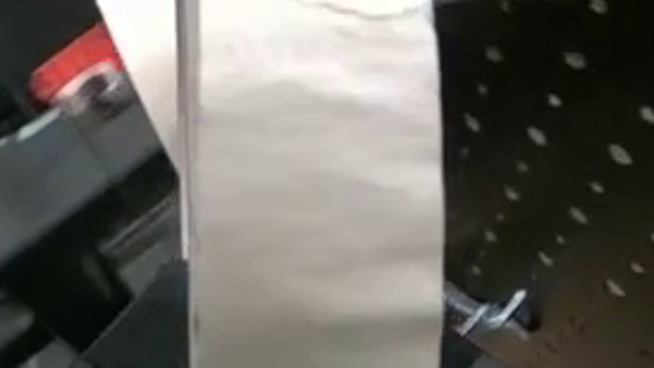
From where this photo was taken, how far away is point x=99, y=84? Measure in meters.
1.183 m
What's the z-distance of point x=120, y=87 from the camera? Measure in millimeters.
1166 mm
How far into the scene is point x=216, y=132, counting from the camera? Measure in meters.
0.062 m
